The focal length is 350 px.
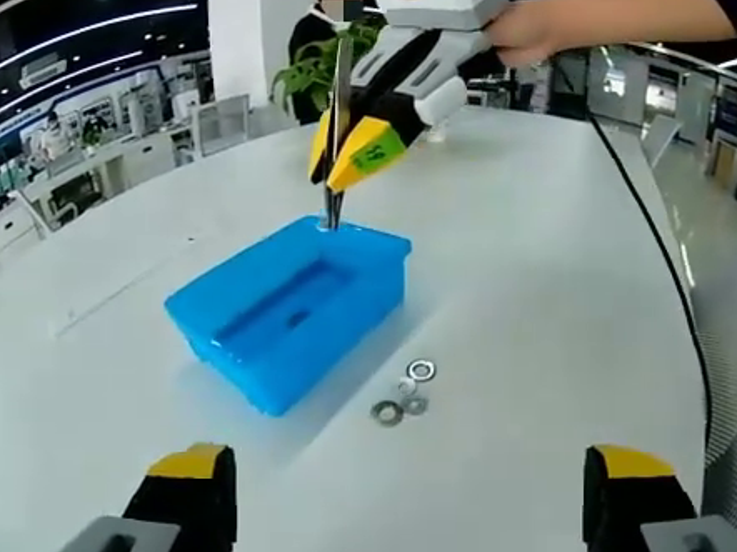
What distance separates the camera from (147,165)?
2.101m

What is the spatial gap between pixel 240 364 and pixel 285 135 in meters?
1.072

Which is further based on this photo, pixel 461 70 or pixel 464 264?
pixel 464 264

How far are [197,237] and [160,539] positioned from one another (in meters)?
0.467

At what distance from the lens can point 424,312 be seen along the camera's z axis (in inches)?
11.16

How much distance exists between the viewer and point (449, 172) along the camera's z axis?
604 mm

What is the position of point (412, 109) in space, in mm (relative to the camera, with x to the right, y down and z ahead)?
(23, -94, 182)

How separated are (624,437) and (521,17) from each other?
11.25 inches

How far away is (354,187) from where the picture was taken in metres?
0.559

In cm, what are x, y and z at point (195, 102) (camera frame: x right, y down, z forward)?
(-173.2, -170.2, 287.0)

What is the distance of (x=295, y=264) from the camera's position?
13.21 inches

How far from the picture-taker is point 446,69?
0.574ft

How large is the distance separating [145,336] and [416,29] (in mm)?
339

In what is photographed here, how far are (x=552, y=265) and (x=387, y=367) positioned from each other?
21.2 centimetres

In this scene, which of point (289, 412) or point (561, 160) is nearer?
point (289, 412)

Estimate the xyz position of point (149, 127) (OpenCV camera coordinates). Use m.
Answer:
(-2.041, -1.365, 2.572)

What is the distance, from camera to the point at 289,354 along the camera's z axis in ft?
0.649

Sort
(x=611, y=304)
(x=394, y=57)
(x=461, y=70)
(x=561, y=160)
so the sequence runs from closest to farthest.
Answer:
(x=461, y=70), (x=394, y=57), (x=611, y=304), (x=561, y=160)

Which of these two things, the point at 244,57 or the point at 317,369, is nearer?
the point at 317,369

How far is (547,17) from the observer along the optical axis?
0.178 metres

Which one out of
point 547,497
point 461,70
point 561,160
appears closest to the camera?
point 547,497

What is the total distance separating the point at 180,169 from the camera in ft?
2.986

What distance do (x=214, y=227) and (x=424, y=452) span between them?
0.431m
